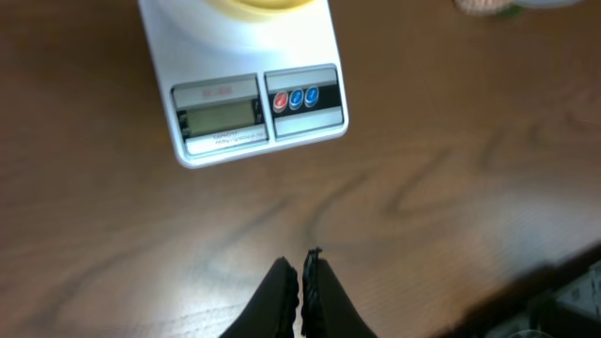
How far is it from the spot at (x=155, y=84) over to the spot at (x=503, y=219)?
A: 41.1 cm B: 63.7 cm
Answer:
A
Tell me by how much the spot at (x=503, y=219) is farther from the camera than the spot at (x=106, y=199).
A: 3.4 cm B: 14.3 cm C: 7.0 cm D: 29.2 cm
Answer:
B
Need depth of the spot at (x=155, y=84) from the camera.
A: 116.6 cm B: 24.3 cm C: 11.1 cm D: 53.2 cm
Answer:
B
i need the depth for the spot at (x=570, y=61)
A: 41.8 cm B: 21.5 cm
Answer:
A
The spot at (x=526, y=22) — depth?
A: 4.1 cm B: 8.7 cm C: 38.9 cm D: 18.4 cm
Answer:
C
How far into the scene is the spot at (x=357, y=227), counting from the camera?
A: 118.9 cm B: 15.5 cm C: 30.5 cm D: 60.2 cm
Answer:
C
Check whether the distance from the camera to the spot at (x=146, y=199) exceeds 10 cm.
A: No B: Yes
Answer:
B
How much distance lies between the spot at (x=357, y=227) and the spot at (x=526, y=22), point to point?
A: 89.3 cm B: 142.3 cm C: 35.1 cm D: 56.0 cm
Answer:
C
